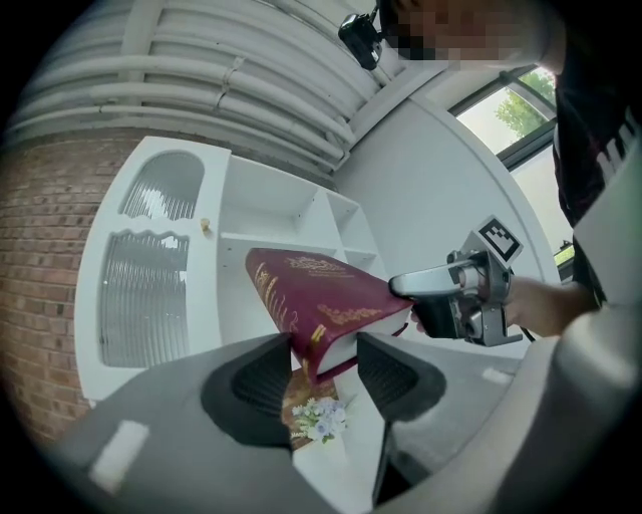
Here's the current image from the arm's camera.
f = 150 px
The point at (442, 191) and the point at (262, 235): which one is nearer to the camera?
The point at (262, 235).
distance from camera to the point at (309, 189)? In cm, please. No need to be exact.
Around 65 cm.
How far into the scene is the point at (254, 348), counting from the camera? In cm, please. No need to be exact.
Around 8 cm.
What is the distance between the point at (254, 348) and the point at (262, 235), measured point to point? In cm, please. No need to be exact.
Around 62 cm.
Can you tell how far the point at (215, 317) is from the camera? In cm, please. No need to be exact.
Around 23 cm.
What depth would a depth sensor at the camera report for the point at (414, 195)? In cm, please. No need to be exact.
Around 88 cm.
